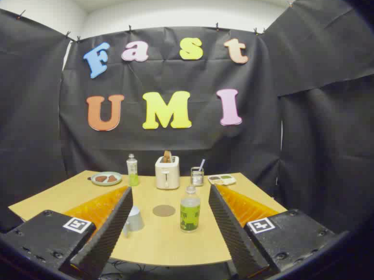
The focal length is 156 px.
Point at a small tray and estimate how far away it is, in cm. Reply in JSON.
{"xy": [222, 180], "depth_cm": 82.1}
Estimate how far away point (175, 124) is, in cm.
108.8
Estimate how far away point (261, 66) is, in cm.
105.1
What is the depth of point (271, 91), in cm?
102.6
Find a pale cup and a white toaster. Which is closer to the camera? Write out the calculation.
Pale cup: at (135, 218), depth ~ 38.7 cm
White toaster: at (167, 172), depth ~ 76.0 cm
Depths: 38.7 < 76.0
Closer to the camera: pale cup
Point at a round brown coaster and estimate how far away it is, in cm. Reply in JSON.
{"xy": [163, 210], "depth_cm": 53.8}
